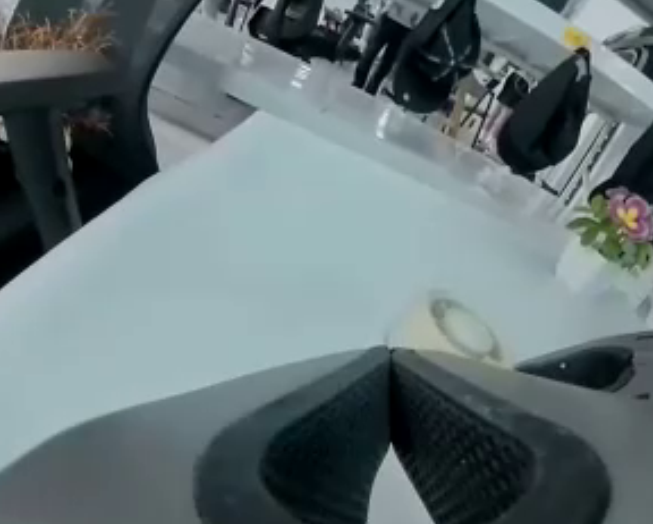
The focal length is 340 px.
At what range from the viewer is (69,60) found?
9.94 inches

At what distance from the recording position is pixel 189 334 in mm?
178

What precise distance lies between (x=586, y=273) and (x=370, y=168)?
331 mm

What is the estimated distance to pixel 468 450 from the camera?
0.258 feet

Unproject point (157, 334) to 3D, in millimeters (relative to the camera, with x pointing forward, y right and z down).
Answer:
(169, -84, 38)

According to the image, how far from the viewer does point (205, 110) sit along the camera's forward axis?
130.4cm

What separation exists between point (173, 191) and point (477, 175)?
0.750 m

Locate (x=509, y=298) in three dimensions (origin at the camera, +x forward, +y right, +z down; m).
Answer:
(0.338, 0.192, 0.045)

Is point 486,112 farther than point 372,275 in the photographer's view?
Yes

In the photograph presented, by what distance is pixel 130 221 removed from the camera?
21.5 centimetres

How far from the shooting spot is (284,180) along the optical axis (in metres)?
0.349

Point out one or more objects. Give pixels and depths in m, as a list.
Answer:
- fan (450,323): 0.187 m

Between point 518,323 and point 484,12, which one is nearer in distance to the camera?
point 518,323

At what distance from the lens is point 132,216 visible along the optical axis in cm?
21.8

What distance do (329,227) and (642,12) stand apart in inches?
57.23

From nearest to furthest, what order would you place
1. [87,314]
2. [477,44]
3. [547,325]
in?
[87,314]
[547,325]
[477,44]

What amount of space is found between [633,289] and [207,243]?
1069mm

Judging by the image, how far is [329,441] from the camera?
0.291ft
